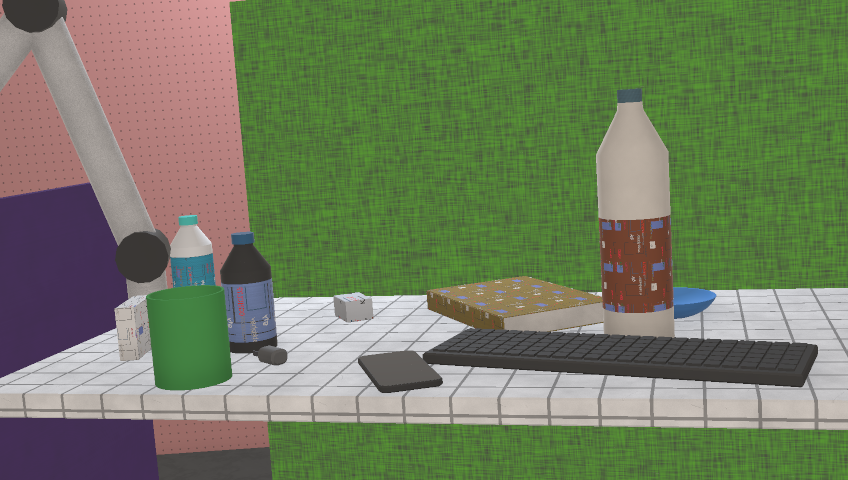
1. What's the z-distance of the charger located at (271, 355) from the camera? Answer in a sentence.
It's 1.29 m away.
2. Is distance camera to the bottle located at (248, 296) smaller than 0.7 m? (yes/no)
No
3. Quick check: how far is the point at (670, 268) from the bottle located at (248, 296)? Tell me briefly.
Just about 0.54 m.
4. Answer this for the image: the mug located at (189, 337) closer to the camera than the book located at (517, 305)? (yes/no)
Yes
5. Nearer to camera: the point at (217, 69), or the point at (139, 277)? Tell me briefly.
the point at (139, 277)
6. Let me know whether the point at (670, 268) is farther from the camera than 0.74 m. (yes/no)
Yes
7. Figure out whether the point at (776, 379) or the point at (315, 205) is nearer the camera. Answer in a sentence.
I'd say the point at (776, 379).
